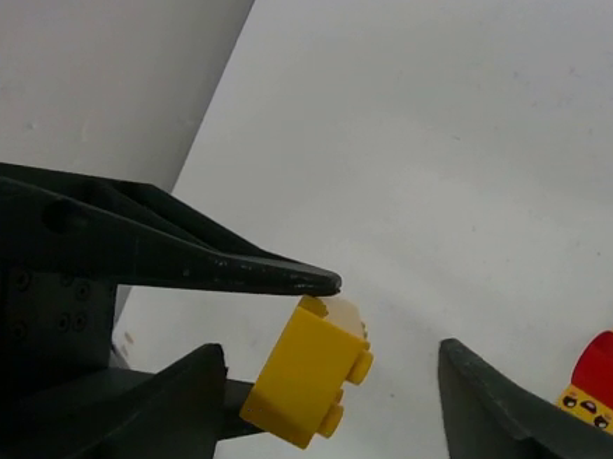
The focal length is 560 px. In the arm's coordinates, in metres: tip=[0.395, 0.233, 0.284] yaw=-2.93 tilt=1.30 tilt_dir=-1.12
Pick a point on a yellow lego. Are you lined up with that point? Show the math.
Yellow lego: at (322, 350)
Where the gripper would land if lowered vertically: (331, 352)
Error right in the image ≈ 0.009 m
Error up in the image ≈ -0.003 m
Image right, in the arm's axes = (cos(yaw), sin(yaw)) = (cos(-2.93), sin(-2.93)) = (-0.978, -0.210)
Image up, in the arm's axes = (-sin(yaw), cos(yaw)) = (0.210, -0.978)
Move = error right × image right + error up × image up = 0.009 × (-0.978, -0.210) + (-0.003) × (0.210, -0.978) = (-0.009, 0.001) m
Target = tip + move = (0.395, 0.233) + (-0.009, 0.001) = (0.386, 0.234) m
Distance to move = √((-0.009)² + 0.001²) = 0.009 m
Lined up (within 0.02 m)? 0.009 < 0.02, so yes
